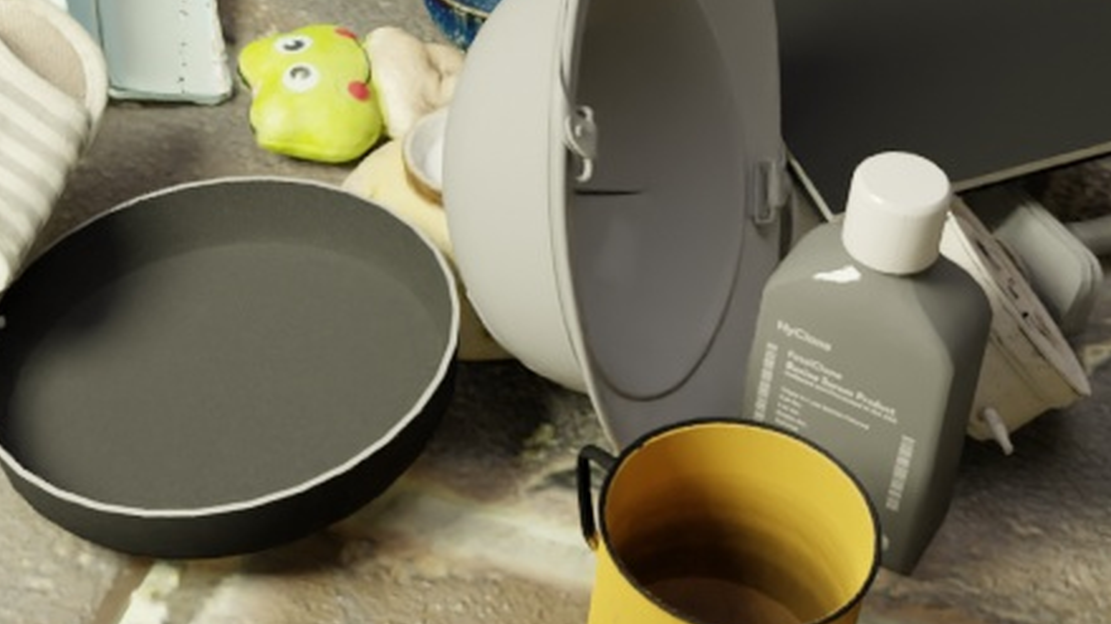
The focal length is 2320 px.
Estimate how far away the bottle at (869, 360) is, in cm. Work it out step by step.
Opposite edges: (893, 152), (909, 571)
Actual size ≈ 16.4 cm
Size in pixels = √((909 - 893)² + (571 - 152)²) = 419 px
Depth = focal length · actual size / size in pixels = 2320 · 16.4 / 419 = 90.8 cm
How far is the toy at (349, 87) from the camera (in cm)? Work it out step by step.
Opposite edges: (237, 65), (461, 65)
Actual size ≈ 11.1 cm
Size in pixels = 461 - 237 = 224 px
Depth = focal length · actual size / size in pixels = 2320 · 11.1 / 224 = 115.0 cm
